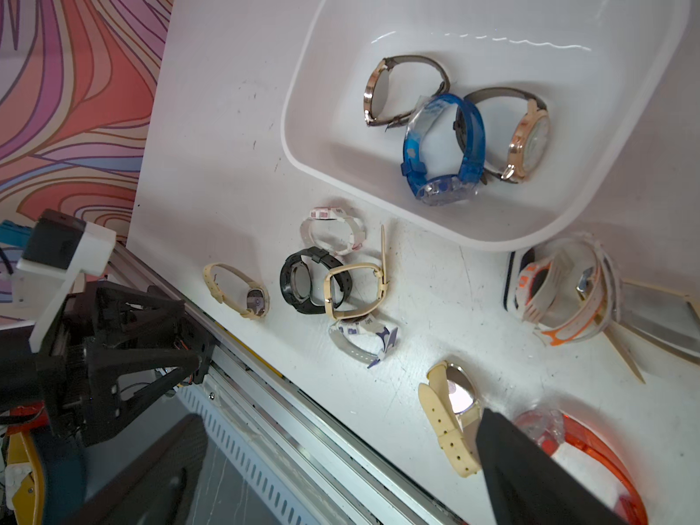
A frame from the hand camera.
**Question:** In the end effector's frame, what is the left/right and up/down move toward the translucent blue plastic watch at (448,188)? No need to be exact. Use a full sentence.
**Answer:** It's 73 mm to the right and 34 mm up in the gripper's frame.

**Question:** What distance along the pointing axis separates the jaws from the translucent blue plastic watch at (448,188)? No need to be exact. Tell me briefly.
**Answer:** 161 mm ahead.

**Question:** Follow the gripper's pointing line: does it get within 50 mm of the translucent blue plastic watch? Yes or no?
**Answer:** No.

